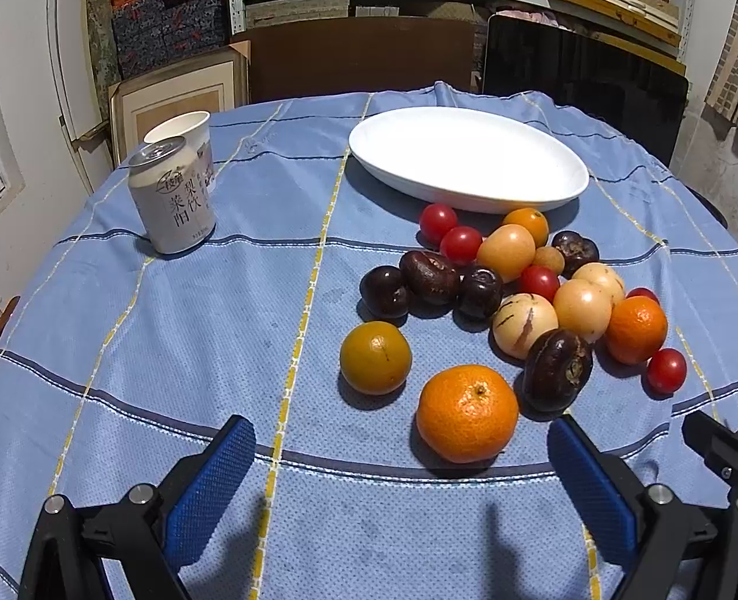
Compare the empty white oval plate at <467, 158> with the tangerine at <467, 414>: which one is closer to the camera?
The tangerine is nearer.
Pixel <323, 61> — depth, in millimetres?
I'd say 1096 mm.
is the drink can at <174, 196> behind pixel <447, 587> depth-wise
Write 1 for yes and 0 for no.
1
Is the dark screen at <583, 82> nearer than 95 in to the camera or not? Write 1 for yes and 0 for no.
1
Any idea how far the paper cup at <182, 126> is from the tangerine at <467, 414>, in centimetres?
It comes to 36.5 cm.
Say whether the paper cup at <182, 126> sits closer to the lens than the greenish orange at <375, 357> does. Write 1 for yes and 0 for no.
0
